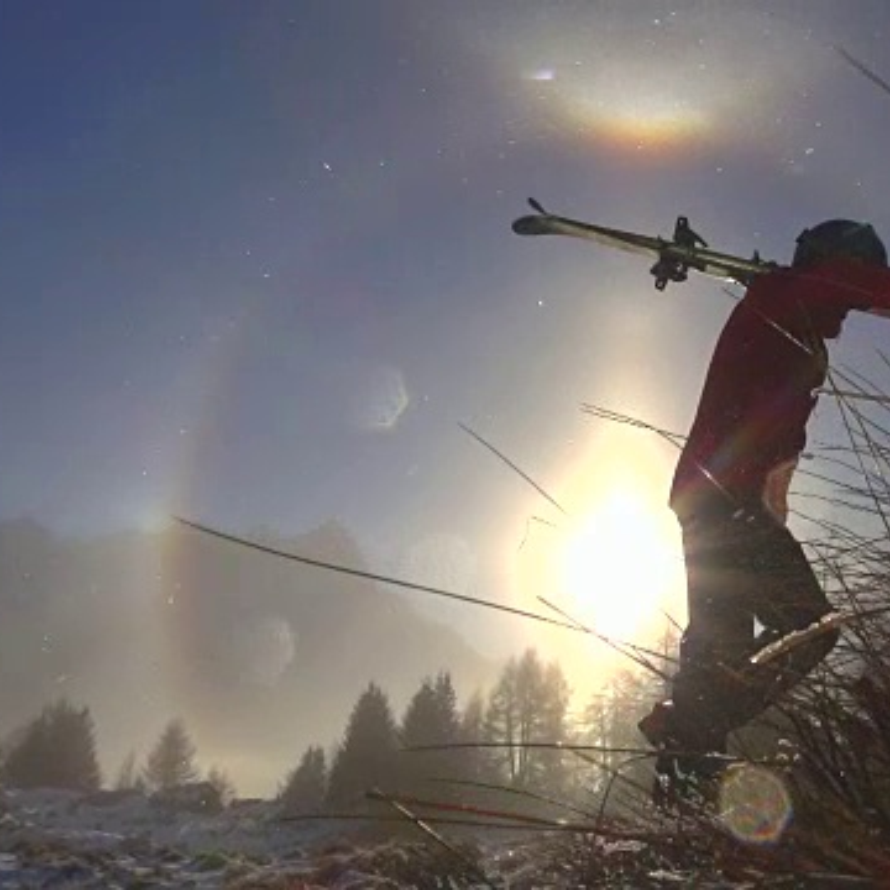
The dark helmet appears at a camera distance of three hundred forty-two centimetres.
The depth of the pair of skis is three hundred sixty-eight centimetres.
The 3D distance between the pair of skis at column 742, row 268 and the spot at pixel column 770, row 357 comes to fifty-two centimetres.
The camera is separated from the red jacket by three hundred twenty-six centimetres.
The camera sees the skier at a depth of three hundred eleven centimetres.
As the crow flies, the dark helmet at column 839, row 243 to the skier at column 760, row 488 is eighty-six centimetres.
The estimated depth of the spot at pixel column 760, row 374 from the camera is three hundred twenty-seven centimetres.
The spot at pixel column 777, row 391 sits three hundred twenty-four centimetres from the camera.
